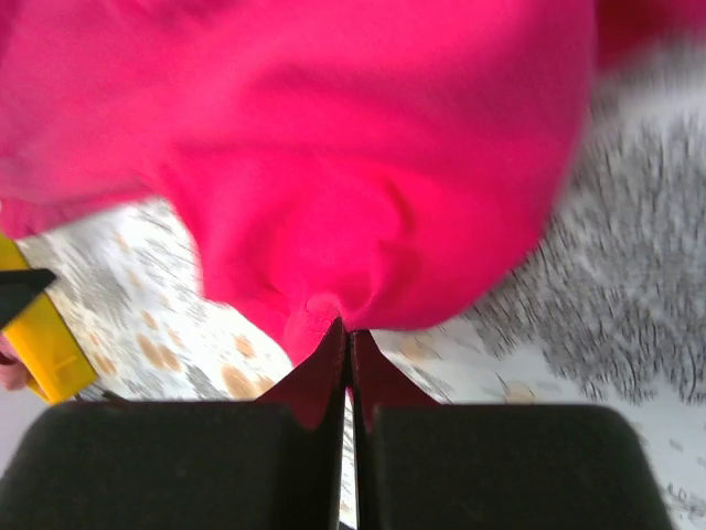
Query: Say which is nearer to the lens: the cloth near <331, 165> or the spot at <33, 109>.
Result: the cloth near <331, 165>
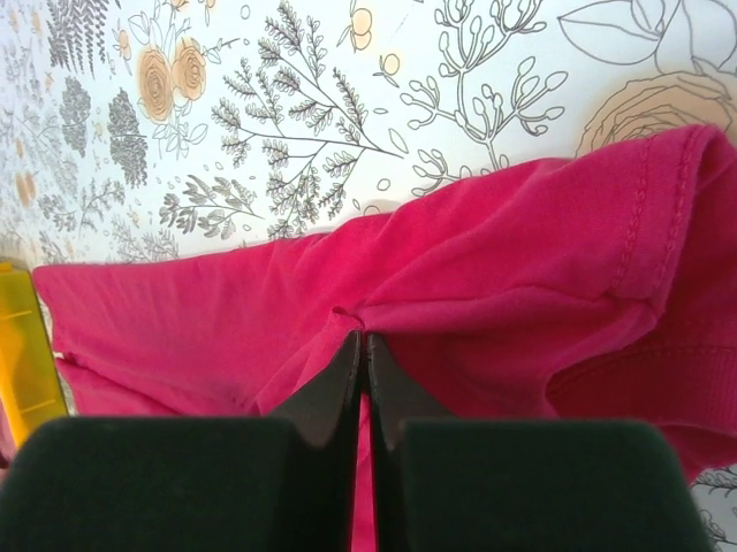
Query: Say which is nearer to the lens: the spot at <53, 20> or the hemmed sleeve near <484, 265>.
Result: the hemmed sleeve near <484, 265>
